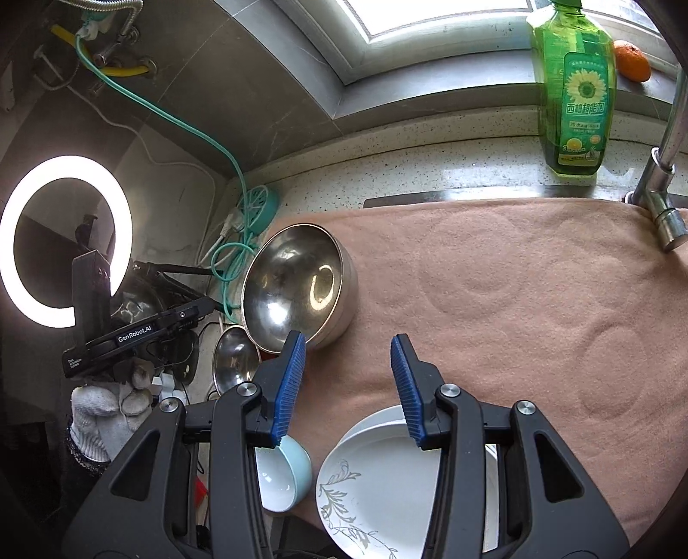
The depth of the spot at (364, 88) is 36.9 cm.
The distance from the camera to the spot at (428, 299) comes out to 25.8 cm.
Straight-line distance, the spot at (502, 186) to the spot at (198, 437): 36.8 cm.
